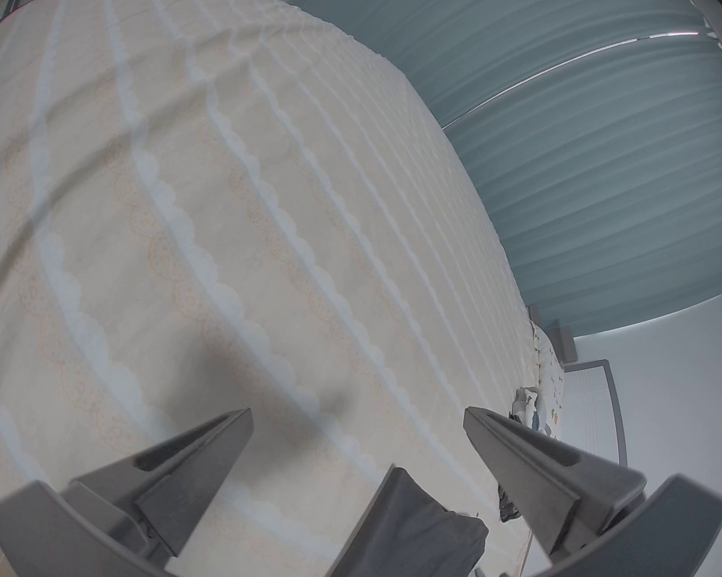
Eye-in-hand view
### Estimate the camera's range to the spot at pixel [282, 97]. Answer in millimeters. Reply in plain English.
Roughly 217mm from the viewpoint.

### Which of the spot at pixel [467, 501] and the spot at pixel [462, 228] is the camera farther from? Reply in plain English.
The spot at pixel [462, 228] is farther.

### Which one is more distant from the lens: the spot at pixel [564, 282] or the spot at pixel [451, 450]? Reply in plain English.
the spot at pixel [564, 282]

